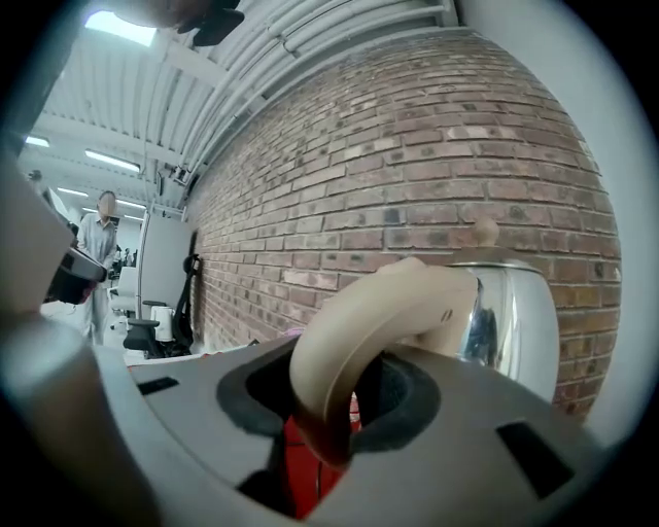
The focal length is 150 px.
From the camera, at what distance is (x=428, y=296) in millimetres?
74

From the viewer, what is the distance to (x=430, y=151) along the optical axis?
12.30 inches

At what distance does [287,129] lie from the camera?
2.234 feet

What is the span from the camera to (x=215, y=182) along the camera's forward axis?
4.262 ft

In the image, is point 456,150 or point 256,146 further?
point 256,146

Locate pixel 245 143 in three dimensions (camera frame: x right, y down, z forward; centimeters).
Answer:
(-68.0, -96.7, 100.6)

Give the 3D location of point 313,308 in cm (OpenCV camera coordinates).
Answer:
(-4.6, 14.3, 46.1)

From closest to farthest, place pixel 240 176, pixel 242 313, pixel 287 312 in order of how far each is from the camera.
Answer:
1. pixel 287 312
2. pixel 242 313
3. pixel 240 176

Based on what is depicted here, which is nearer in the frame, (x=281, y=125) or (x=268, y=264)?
(x=268, y=264)

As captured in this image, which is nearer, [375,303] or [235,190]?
[375,303]

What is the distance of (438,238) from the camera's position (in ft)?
0.982

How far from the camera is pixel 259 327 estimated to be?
60.0 centimetres

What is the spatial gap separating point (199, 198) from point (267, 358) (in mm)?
2649

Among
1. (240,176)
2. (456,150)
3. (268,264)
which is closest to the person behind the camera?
(456,150)

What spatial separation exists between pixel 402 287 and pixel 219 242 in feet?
3.935

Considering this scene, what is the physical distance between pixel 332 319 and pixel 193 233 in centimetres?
238.8

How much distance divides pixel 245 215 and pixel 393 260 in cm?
78.0

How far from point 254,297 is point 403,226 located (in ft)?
2.069

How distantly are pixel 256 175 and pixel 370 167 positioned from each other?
676mm

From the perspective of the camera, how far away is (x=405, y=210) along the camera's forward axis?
34.4 centimetres

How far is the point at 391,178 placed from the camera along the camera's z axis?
368 millimetres

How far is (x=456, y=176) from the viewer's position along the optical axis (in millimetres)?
279

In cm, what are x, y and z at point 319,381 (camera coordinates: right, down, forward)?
(-0.5, 6.3, 6.9)
